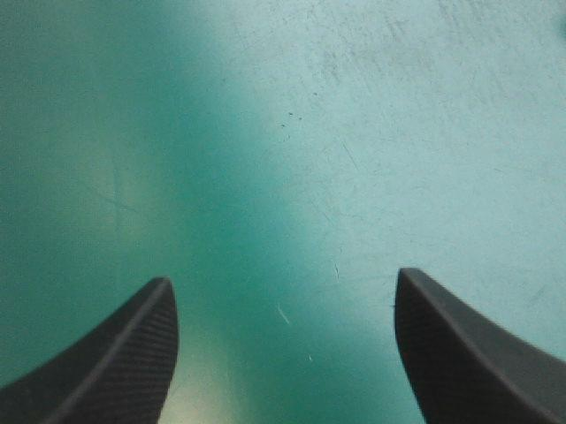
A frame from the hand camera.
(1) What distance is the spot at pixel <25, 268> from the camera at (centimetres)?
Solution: Around 39.8 centimetres
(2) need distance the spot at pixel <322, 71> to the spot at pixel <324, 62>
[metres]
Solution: Around 0.009 metres
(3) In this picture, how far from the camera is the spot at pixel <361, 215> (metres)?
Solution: Around 0.357 metres
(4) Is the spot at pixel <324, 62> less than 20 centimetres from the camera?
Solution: No
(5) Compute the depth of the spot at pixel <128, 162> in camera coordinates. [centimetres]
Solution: Around 41.5 centimetres
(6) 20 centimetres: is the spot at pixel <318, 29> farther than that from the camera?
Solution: Yes
